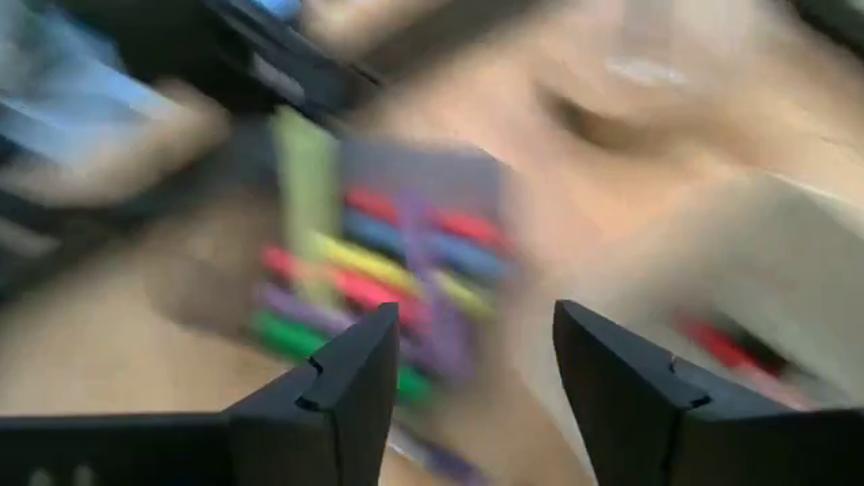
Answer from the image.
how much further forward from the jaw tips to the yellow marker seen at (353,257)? Around 167 millimeters
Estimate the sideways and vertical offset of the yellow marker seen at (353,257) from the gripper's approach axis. Left 67 millimeters; down 52 millimeters
